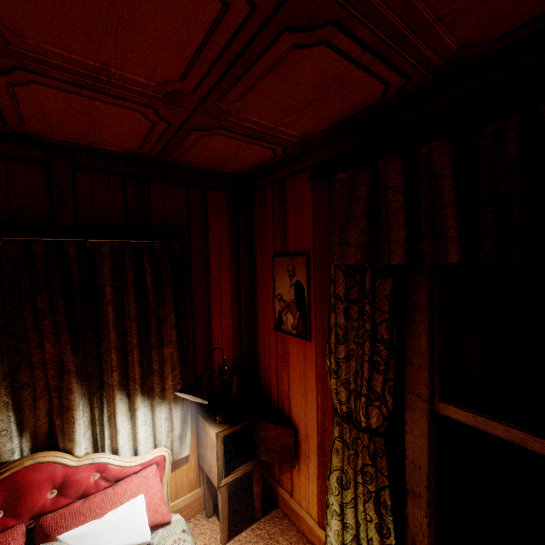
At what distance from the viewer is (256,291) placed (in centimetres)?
251

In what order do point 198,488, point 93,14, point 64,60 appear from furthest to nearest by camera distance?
point 198,488
point 64,60
point 93,14

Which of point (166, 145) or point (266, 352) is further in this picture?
point (266, 352)

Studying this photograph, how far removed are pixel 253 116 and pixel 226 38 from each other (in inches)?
19.9

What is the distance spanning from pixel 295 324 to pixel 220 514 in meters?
1.55

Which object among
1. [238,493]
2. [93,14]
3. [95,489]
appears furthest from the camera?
[238,493]

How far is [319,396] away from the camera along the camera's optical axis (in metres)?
1.93

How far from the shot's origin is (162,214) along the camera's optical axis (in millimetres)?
2119

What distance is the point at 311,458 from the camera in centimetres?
203

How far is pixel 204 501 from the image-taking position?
7.80ft

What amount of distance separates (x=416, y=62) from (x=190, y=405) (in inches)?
99.3

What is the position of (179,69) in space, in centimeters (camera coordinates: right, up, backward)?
(-37, 80, -107)

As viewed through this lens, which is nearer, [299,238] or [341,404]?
[341,404]

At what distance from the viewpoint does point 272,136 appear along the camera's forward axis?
1676 mm

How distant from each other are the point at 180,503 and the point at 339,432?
164cm

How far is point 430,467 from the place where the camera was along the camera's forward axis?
1.33m

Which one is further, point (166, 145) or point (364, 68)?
point (166, 145)

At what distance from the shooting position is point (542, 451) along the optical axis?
102 cm

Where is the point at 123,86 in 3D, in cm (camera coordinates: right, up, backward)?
(-64, 80, -117)

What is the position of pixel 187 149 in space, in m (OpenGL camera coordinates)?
(-0.57, 0.83, -1.83)

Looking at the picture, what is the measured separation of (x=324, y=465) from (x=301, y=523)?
2.26ft

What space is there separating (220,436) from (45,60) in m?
2.30

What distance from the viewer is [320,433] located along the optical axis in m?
1.94
